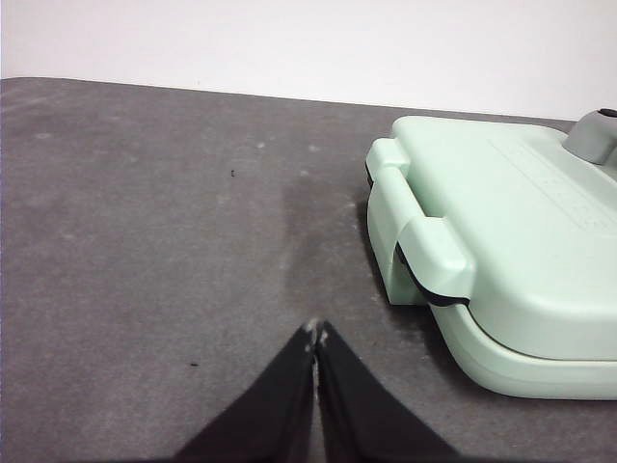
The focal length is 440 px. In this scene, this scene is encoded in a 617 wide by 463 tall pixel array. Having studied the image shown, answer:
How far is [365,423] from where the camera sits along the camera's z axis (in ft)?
0.240

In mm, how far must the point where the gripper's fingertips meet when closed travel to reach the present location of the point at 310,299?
183

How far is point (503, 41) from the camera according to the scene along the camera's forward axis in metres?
0.678

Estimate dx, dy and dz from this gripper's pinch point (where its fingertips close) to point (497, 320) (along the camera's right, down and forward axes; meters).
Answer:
(0.085, 0.012, 0.085)

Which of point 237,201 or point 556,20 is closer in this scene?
point 237,201

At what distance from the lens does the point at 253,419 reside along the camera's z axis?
0.247 feet

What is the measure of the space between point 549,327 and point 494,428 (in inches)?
2.98

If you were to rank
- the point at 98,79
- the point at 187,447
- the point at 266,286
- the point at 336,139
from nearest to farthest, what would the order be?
1. the point at 187,447
2. the point at 266,286
3. the point at 336,139
4. the point at 98,79

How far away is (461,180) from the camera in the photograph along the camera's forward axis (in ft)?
0.946

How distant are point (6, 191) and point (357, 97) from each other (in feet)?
1.636

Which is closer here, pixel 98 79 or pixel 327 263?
pixel 327 263

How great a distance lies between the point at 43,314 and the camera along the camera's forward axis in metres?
0.269

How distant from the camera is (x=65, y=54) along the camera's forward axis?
623 mm

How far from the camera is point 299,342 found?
0.347ft

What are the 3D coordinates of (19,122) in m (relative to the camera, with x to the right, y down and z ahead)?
(-0.336, -0.125, 0.499)

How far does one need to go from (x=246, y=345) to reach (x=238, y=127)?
35.9cm

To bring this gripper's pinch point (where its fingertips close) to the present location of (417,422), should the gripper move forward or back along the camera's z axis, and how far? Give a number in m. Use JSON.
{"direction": "back", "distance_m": 0.049}

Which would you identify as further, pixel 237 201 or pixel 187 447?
pixel 237 201

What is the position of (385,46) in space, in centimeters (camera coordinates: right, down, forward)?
(10.5, -28.0, 66.4)

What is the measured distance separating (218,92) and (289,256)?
423mm

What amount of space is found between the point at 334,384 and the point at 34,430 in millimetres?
196

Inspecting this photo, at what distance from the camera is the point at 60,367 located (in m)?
0.240

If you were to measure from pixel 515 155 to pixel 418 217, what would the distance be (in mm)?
124

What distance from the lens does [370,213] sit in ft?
1.124

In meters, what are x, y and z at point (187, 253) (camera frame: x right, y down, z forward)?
(-0.098, 0.016, 0.334)

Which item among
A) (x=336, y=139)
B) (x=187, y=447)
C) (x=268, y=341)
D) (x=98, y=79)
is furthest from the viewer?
(x=98, y=79)

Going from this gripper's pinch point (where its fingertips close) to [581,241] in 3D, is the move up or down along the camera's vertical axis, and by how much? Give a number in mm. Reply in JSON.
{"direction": "up", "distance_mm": 24}
